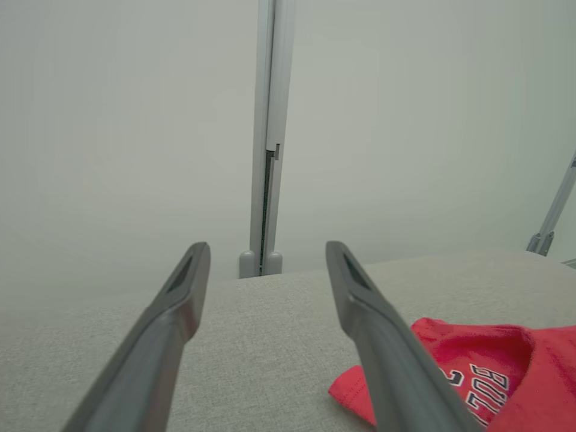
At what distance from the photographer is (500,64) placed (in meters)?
0.75

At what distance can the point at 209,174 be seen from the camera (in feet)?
2.05

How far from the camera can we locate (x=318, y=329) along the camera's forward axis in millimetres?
314

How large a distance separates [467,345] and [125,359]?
0.27 metres

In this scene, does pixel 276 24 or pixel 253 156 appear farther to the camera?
pixel 253 156

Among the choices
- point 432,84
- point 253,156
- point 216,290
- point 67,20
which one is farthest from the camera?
point 432,84

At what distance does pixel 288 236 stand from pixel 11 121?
58.3cm

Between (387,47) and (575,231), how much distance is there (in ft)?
3.63

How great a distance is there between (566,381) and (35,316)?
18.99 inches

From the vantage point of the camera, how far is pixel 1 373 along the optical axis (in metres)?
0.23

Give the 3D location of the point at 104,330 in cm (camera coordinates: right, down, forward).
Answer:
(-19.3, 12.1, 29.2)

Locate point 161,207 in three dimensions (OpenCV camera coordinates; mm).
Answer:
(-270, -18, 616)

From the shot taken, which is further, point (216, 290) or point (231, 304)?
point (216, 290)

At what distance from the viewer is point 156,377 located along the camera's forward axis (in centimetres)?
6.0

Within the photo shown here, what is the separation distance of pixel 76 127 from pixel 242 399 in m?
0.54

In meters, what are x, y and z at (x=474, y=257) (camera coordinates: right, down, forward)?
(0.337, 0.076, 0.544)

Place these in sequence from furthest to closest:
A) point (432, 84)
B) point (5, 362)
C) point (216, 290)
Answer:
point (432, 84)
point (216, 290)
point (5, 362)

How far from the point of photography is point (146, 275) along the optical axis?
662mm

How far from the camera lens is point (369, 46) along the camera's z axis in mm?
622

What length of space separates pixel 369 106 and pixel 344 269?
0.66m

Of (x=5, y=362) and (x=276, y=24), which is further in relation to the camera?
(x=276, y=24)

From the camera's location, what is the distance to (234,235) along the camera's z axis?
70.2 cm

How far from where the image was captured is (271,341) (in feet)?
0.96
